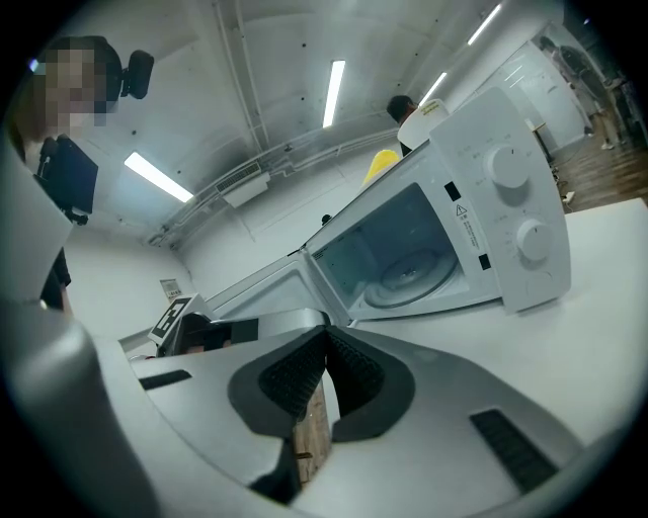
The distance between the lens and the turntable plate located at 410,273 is 14 inches.
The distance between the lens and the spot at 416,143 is 7 inches.
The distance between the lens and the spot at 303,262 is 15 inches.
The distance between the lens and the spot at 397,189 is 8 inches.
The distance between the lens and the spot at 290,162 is 132 inches.
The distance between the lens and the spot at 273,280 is 13 inches.
